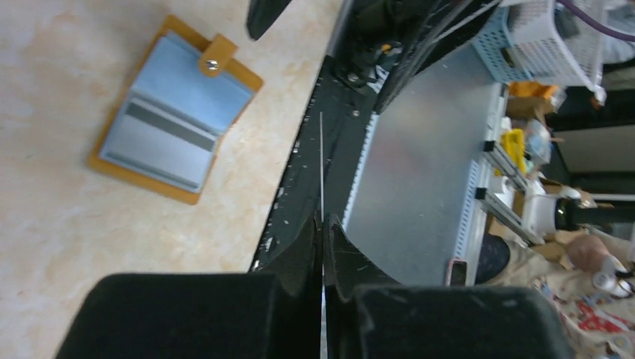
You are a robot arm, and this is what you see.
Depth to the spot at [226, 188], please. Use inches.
It's roughly 14.3 inches from the lens.
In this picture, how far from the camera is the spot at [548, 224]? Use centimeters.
Estimated at 89.9 centimeters.
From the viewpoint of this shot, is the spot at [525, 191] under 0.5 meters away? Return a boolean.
false
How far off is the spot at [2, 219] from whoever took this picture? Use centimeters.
24.3 centimeters or so.
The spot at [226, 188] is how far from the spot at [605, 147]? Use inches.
It comes to 119.3 inches.
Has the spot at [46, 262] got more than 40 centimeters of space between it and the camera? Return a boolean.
false
